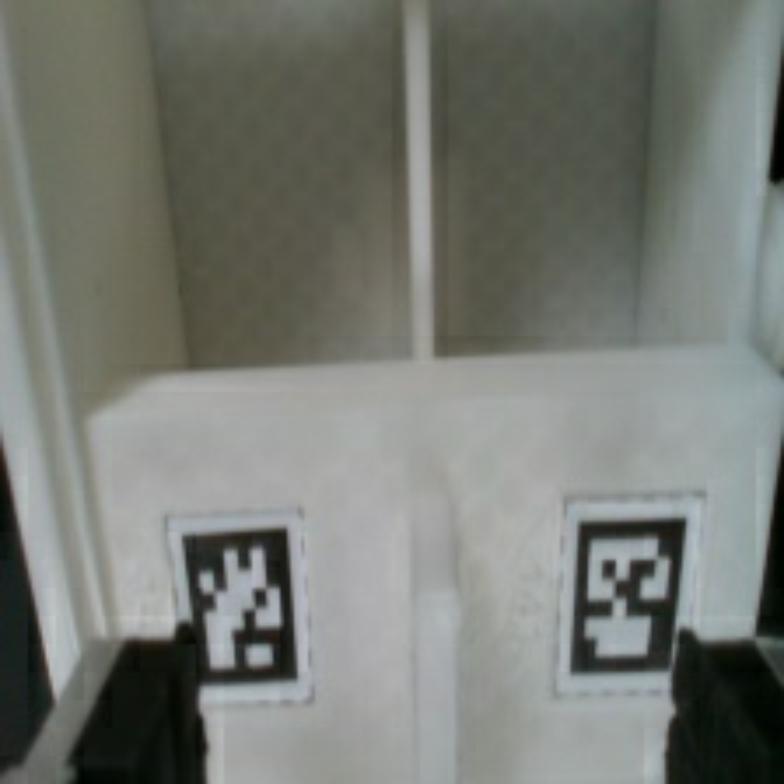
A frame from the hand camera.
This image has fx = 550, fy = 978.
From the viewpoint of this photo, the wall tags at x=236, y=596 are 10.2 cm away.
The real-world width of the wall tags at x=236, y=596 is close to 2.3 cm.
